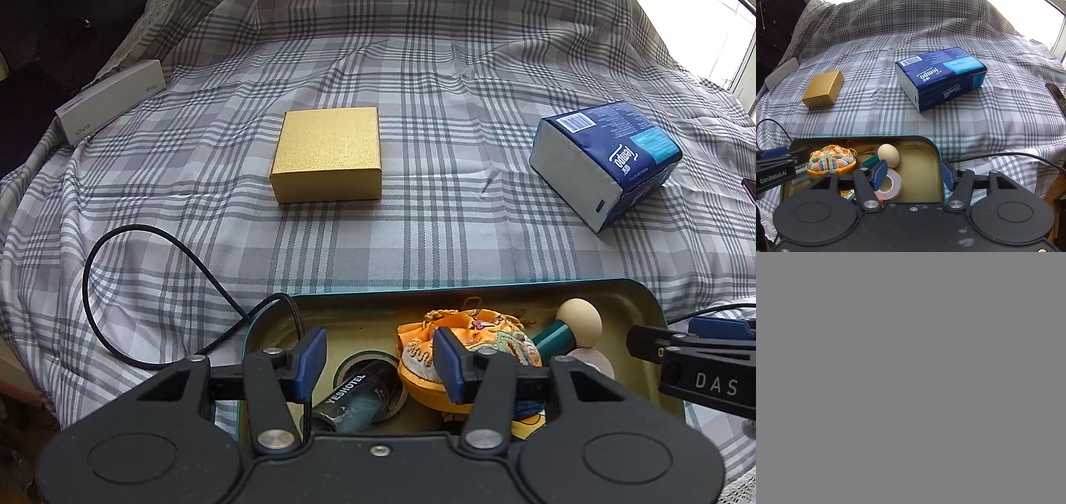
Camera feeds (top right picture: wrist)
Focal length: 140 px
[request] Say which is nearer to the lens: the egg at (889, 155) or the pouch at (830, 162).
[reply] pouch
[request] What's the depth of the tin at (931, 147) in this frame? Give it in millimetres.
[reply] 223
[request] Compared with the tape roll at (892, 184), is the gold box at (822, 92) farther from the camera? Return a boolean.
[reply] True
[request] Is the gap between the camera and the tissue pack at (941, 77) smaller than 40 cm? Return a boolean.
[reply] True
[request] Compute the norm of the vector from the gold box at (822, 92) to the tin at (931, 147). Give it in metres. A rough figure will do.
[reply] 0.26
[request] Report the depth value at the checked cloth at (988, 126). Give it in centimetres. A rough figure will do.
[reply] 24
